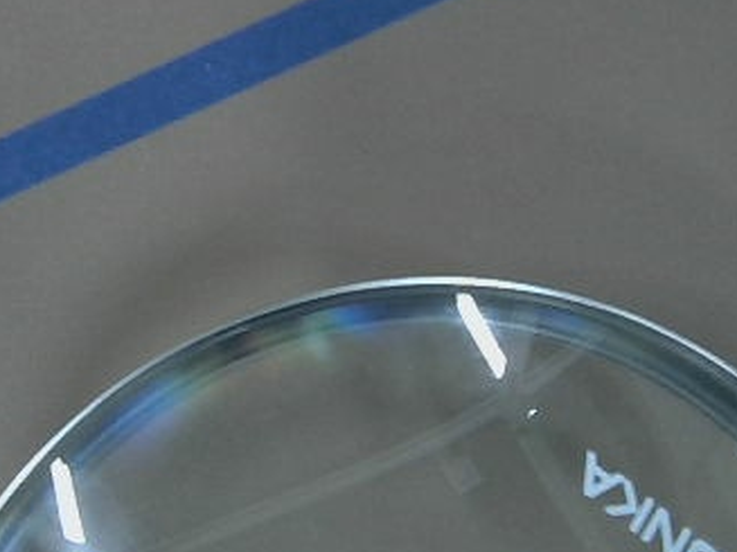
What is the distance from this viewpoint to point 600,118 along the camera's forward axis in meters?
0.201

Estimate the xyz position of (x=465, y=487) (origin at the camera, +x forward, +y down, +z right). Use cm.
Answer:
(20.1, 4.1, 1.9)

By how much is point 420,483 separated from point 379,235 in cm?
4.8

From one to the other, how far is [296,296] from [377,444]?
0.032 m

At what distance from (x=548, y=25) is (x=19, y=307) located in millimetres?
112

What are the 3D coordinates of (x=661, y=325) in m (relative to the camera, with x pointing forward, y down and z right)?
(0.207, 0.010, 0.058)

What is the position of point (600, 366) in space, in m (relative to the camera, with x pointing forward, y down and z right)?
(0.201, 0.017, 0.045)

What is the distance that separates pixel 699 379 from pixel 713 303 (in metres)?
0.016

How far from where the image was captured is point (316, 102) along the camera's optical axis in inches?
7.68

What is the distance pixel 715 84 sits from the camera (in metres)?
0.203

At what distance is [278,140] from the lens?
19.5 centimetres

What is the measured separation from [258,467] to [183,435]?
1.5cm

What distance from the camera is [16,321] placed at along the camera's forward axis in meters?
0.194

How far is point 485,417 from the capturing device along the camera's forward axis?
0.200 m

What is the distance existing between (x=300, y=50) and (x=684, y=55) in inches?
2.92

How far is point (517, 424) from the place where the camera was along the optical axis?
0.201m

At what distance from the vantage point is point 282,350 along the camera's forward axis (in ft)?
0.651

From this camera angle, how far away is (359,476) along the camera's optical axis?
0.655 ft
